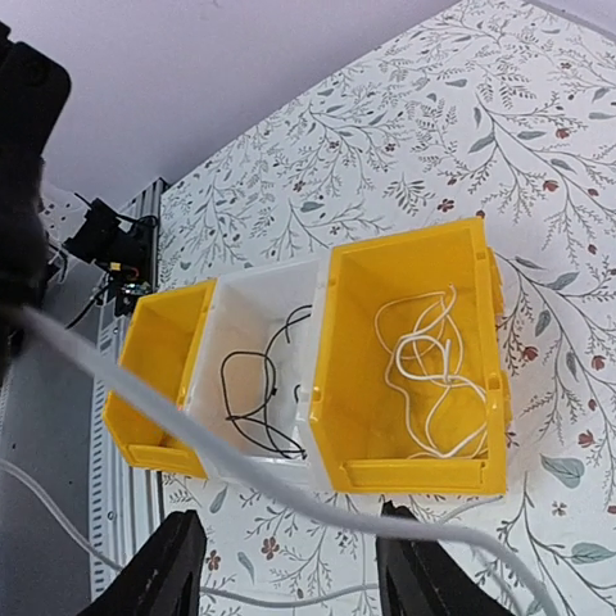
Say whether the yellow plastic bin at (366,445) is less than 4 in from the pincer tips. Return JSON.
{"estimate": false}
